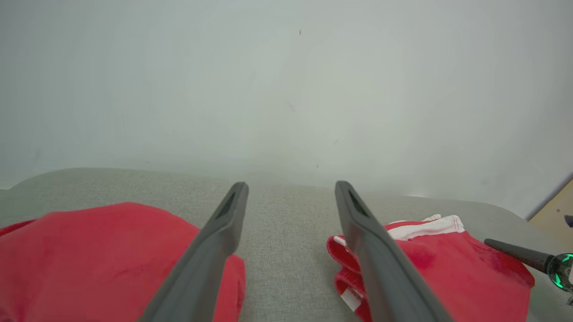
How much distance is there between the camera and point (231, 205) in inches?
3.44

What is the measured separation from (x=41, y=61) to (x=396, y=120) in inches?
34.22

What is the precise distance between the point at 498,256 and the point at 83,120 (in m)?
0.85

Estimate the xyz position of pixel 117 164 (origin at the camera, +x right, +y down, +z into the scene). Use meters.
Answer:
(-0.446, 0.023, 0.583)

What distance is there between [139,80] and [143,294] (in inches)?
19.33

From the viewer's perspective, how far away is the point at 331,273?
25.5 cm

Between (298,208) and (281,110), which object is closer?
(298,208)

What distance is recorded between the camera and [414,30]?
519mm

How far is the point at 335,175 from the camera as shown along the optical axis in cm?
70.2

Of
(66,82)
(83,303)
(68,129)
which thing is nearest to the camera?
(83,303)

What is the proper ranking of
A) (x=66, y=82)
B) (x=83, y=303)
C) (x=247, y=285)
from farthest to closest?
(x=66, y=82) → (x=247, y=285) → (x=83, y=303)

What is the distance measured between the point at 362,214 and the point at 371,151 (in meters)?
0.64

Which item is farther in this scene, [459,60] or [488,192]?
[488,192]

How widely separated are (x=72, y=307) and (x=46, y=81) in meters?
0.58

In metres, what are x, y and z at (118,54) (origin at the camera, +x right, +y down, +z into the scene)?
(-0.353, -0.216, 0.457)

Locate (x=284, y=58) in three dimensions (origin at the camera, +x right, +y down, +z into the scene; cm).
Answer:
(0.0, -22.5, 51.1)

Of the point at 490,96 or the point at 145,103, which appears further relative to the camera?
the point at 490,96

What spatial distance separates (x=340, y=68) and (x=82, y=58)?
57.5 centimetres

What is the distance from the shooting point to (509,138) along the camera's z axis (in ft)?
2.41

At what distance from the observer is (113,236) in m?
0.17

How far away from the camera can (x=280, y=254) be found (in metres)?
0.27

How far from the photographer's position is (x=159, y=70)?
485mm

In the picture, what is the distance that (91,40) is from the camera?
1.431 feet
